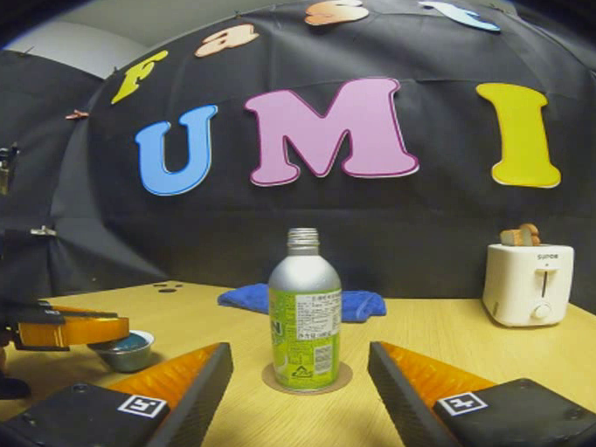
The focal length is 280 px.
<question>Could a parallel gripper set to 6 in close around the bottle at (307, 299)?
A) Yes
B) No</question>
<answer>A) Yes</answer>
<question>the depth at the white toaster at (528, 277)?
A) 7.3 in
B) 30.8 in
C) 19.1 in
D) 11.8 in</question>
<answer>D) 11.8 in</answer>
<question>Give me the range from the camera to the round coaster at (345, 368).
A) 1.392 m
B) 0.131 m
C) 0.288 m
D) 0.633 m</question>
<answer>C) 0.288 m</answer>
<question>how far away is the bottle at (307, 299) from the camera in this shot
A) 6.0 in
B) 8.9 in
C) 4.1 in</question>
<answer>B) 8.9 in</answer>
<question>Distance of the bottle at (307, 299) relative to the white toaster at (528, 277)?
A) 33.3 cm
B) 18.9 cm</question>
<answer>A) 33.3 cm</answer>
